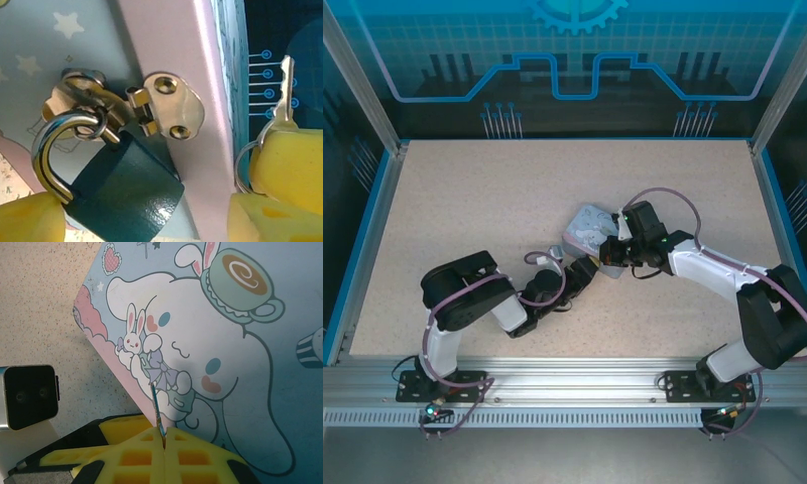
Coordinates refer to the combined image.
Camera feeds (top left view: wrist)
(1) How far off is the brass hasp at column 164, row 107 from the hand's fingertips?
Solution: 2.9 centimetres
